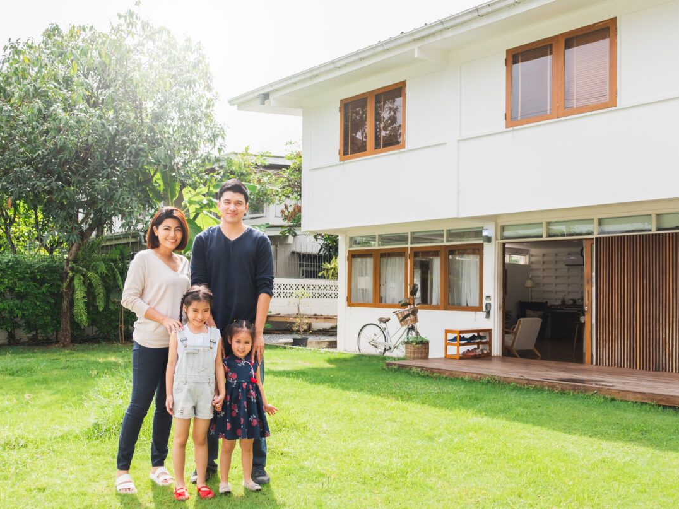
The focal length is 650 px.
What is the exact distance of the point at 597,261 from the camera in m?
9.94

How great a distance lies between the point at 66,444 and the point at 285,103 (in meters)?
9.45

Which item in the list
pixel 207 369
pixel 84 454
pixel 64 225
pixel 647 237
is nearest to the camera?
pixel 207 369

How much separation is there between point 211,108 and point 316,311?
8.38 meters

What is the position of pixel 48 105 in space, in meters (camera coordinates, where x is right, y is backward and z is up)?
(-5.38, -11.97, 2.76)

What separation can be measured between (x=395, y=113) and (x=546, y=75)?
9.82ft

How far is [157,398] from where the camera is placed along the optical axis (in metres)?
4.15

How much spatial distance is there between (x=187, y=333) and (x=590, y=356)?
26.2ft

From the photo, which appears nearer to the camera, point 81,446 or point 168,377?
point 168,377

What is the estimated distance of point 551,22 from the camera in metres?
9.31

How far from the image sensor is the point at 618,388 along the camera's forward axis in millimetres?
7549

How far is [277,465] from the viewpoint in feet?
15.2

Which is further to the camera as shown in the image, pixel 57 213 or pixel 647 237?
pixel 57 213

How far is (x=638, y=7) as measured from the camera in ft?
28.1

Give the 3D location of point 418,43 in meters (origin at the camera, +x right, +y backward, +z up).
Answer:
(1.26, -10.29, 3.34)

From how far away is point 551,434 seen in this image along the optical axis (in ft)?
18.9

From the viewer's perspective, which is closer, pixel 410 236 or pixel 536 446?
pixel 536 446

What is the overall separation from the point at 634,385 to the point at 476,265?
416 cm

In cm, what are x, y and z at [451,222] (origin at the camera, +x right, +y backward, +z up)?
(202, -1169, 58)

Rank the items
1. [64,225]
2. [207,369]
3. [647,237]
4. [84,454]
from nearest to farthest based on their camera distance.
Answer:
[207,369]
[84,454]
[647,237]
[64,225]

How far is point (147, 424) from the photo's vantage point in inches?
214

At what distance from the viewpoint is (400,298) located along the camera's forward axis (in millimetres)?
12697

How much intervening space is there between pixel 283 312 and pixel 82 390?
37.5 ft
